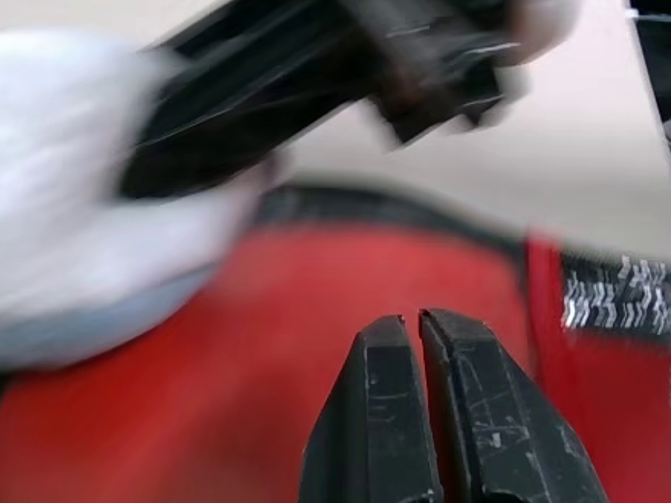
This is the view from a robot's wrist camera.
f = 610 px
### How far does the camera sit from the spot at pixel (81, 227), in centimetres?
13 centimetres, roughly.

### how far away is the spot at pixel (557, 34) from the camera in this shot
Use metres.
0.13 metres, roughly.

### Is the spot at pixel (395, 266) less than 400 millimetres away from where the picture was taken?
Yes.

